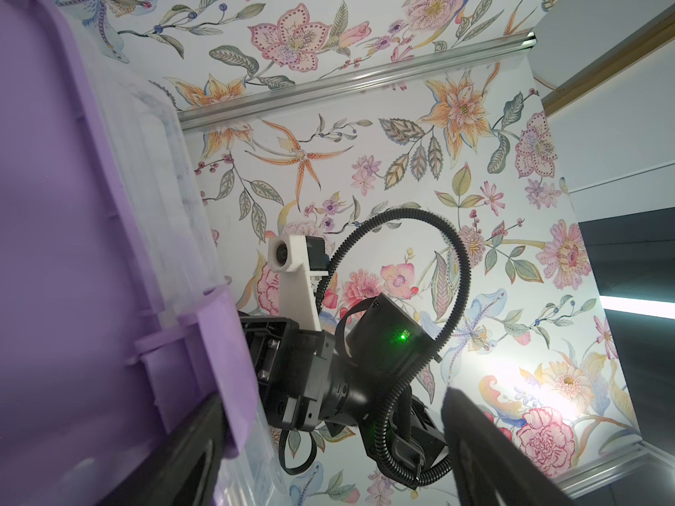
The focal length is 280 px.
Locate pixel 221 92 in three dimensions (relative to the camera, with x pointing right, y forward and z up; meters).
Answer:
(-0.254, 0.614, 0.330)

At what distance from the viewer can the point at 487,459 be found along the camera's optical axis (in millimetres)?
71

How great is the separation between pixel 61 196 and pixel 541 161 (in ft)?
3.142

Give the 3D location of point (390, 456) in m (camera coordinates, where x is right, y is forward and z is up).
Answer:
(0.049, 0.266, -0.175)

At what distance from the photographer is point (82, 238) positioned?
0.262 feet

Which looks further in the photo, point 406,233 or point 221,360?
point 406,233

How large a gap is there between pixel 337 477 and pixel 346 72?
0.901m

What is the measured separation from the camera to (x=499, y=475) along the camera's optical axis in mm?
66

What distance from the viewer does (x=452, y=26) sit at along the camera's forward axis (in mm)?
640

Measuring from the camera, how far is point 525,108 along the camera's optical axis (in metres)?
0.768

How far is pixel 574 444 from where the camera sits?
2.403ft

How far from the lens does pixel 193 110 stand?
63.9cm

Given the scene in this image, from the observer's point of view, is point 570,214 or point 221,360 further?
point 570,214

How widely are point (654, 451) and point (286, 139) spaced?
1163 mm

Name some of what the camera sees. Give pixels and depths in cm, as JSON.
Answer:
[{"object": "purple latch", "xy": [217, 350], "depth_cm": 9.8}]

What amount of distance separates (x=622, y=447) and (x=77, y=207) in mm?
1151

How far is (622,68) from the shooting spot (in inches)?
54.69

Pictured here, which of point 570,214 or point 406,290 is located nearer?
point 406,290
